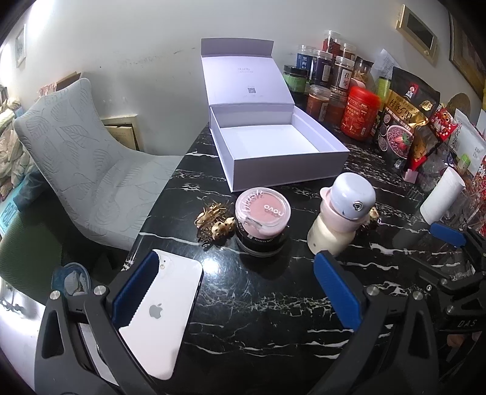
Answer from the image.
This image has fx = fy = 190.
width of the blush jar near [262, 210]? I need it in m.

0.050 m

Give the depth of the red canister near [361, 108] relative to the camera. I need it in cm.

39.7 cm

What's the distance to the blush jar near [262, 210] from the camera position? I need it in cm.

18.6 cm

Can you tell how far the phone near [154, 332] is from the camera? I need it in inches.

5.4 in

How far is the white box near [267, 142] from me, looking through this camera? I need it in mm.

398 mm

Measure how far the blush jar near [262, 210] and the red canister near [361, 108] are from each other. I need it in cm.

46.3 cm

